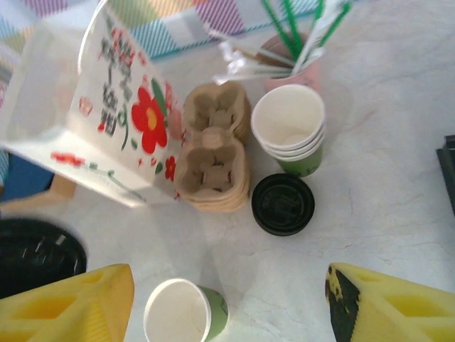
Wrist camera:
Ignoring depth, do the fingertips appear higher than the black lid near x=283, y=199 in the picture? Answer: Nope.
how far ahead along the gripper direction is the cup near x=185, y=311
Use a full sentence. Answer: In the gripper's forward direction, the gap from the tips to the cup near x=185, y=311 measures 207 mm.
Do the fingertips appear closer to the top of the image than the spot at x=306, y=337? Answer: Yep.
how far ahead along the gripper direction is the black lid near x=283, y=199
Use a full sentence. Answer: In the gripper's forward direction, the gap from the tips to the black lid near x=283, y=199 measures 292 mm.
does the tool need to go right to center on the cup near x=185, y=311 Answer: Nope
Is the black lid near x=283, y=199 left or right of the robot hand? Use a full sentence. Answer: From the hand's current position, the black lid near x=283, y=199 is to the right.
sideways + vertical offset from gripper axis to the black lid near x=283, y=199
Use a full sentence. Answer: To line the gripper up with the black lid near x=283, y=199 in its own frame, it should move 86 mm right and 151 mm down.
